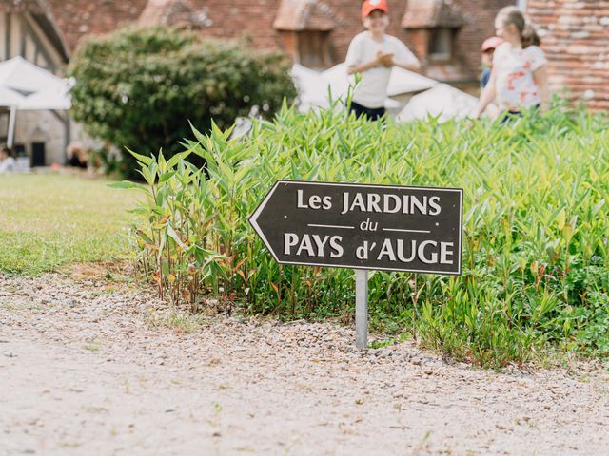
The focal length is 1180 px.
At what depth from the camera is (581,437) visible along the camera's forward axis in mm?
5629

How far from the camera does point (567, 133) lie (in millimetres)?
11023

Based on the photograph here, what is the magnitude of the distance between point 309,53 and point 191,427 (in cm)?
2852

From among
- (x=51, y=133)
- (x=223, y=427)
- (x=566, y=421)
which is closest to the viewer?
(x=223, y=427)

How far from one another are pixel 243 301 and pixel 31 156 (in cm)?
2389

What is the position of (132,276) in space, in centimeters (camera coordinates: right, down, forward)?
(-117, 33, 804)

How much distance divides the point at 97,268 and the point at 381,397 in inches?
122

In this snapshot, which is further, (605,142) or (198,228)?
(605,142)

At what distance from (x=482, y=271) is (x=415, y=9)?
28297 mm

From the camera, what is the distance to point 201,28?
30906 mm

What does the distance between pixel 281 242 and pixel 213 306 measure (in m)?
0.77

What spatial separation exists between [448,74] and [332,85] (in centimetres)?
1358

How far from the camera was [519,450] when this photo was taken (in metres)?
5.23

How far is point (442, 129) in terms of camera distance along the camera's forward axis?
10078mm

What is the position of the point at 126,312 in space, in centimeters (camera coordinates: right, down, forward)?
(-109, 51, 720)

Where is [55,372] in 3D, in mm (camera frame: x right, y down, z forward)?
(-1177, 686, 5594)

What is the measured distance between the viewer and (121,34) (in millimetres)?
19828

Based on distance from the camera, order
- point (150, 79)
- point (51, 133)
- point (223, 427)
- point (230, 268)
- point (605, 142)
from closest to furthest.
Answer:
point (223, 427), point (230, 268), point (605, 142), point (150, 79), point (51, 133)

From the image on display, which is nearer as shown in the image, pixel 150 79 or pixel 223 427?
pixel 223 427

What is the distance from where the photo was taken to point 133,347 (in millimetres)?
6344

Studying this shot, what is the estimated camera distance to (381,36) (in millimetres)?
11547

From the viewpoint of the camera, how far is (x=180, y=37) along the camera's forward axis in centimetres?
2009
